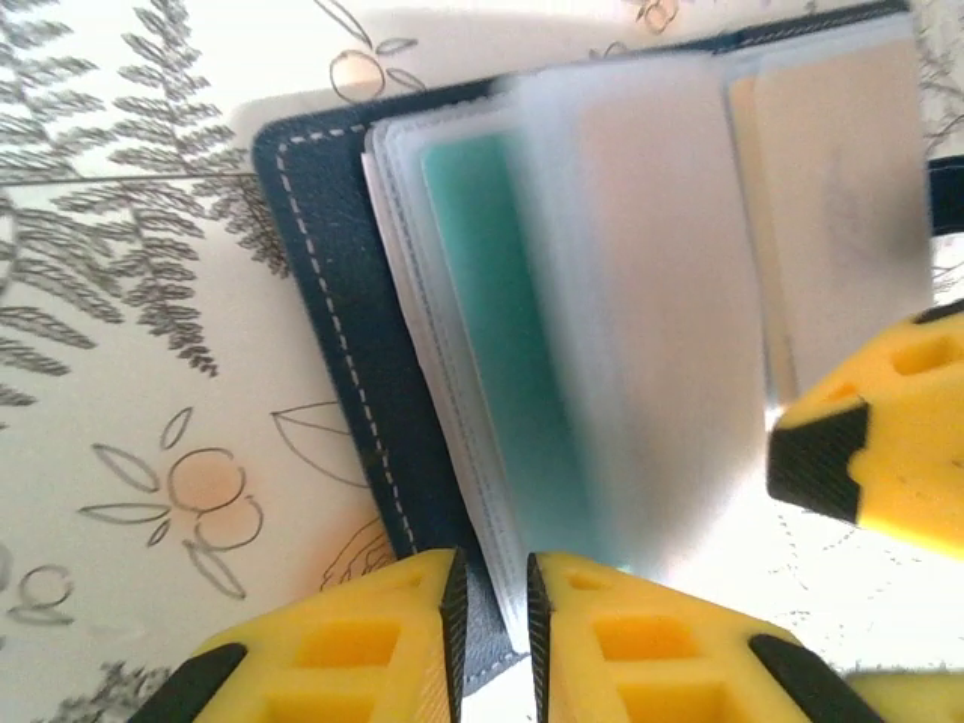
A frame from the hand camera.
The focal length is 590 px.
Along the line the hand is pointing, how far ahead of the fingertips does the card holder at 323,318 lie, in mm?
Roughly 15 millimeters.
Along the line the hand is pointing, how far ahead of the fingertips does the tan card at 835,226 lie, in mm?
Roughly 70 millimeters.
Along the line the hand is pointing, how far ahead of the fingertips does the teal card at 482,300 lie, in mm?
Roughly 21 millimeters.
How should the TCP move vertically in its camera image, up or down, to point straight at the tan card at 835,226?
Up.
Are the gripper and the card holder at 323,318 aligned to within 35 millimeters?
Nope.
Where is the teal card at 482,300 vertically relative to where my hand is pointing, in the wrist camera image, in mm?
39 millimeters up.
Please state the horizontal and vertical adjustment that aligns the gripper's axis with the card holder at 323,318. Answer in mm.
27 millimeters left; 39 millimeters up.
